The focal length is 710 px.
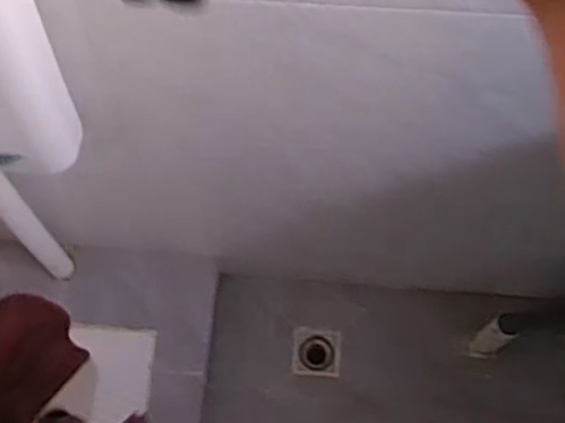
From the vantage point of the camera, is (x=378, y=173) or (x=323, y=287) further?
(x=323, y=287)

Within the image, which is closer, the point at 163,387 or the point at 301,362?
the point at 163,387

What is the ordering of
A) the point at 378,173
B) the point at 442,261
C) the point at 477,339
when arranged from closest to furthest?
the point at 378,173
the point at 442,261
the point at 477,339

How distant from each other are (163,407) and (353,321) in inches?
19.12

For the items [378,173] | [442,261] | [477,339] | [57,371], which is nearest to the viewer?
[57,371]

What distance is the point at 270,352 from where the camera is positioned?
1688 mm

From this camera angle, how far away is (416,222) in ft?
4.339

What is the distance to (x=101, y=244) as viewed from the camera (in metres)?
1.529

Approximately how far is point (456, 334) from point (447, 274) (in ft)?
1.126

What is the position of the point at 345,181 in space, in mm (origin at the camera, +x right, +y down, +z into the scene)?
(107, -51, 1205)

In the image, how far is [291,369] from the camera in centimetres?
168.5

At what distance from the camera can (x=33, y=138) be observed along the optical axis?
0.889 meters

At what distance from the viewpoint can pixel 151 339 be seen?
4.977 feet

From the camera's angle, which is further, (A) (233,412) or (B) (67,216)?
(A) (233,412)

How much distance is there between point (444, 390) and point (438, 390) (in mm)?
13

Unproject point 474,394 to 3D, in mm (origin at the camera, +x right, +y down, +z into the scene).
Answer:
(452, 429, 1696)

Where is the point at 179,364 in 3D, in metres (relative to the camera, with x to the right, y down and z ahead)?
(-0.219, 0.326, 1.513)

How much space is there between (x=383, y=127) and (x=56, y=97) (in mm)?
454

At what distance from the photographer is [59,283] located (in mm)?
1540

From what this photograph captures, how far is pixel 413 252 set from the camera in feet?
4.575

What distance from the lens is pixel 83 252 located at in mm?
1546

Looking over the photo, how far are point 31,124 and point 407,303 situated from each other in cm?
107.0

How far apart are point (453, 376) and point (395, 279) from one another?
0.383m
